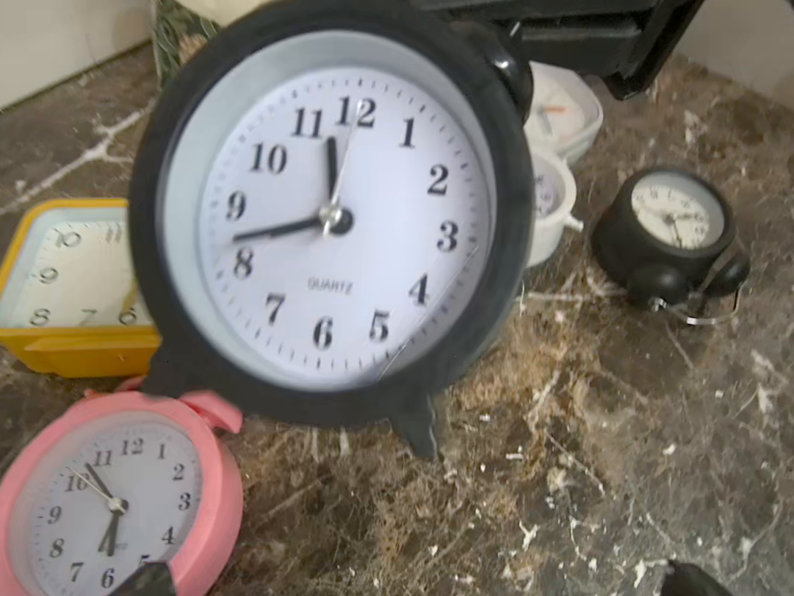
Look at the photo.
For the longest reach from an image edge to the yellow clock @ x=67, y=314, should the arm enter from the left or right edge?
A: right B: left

A: right

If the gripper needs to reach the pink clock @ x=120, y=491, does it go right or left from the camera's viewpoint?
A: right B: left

B: left

